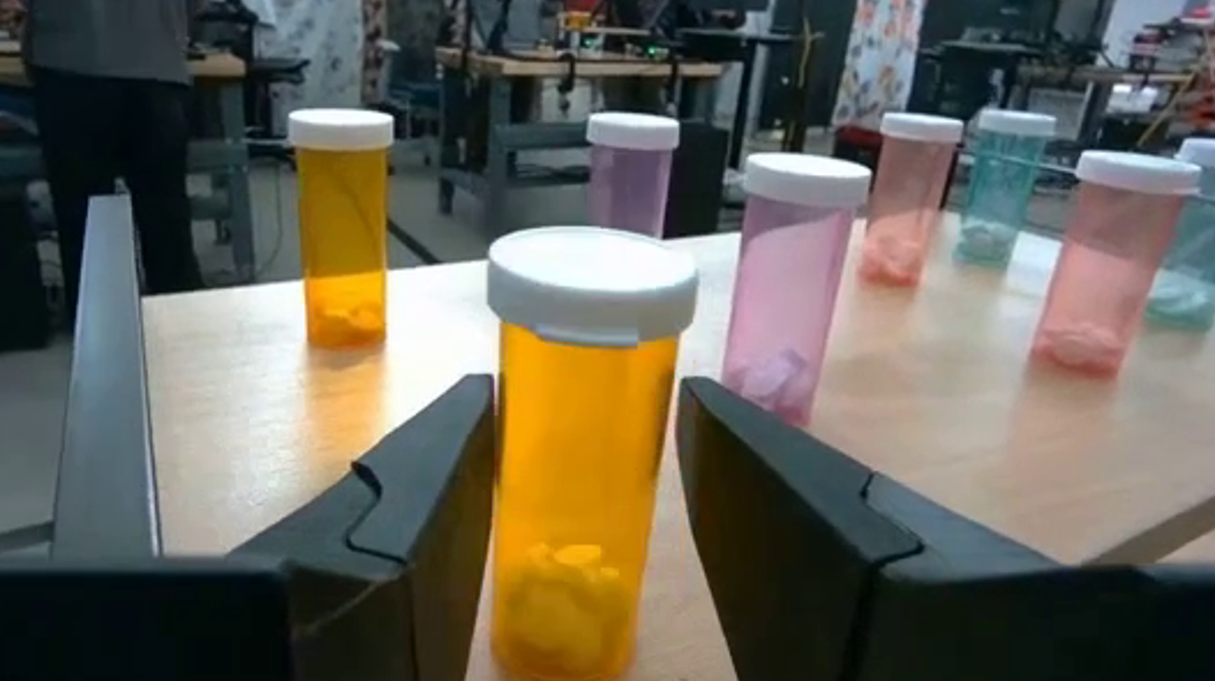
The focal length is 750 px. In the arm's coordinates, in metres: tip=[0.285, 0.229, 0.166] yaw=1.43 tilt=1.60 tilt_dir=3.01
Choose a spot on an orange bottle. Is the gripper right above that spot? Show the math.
Orange bottle: at (592, 437)
Spot straight below the gripper: (600, 413)
Error right in the image ~ -0.002 m
Error up in the image ~ -0.008 m
Image right, in the arm's axes = (cos(yaw), sin(yaw)) = (cos(1.43), sin(1.43)) = (0.140, 0.990)
Image up, in the arm's axes = (-sin(yaw), cos(yaw)) = (-0.990, 0.140)
Move = error right * image right + error up * image up = -0.002 * (0.140, 0.990) + (-0.008) * (-0.990, 0.140) = (0.008, -0.003) m
Goal = tip + move = (0.285, 0.229) + (0.008, -0.003) = (0.293, 0.226) m
Distance to move = sqrt(0.008**2 + (-0.003)**2) = 0.009 m
Lined up (within 0.02 m)? 0.009 < 0.02, so yes
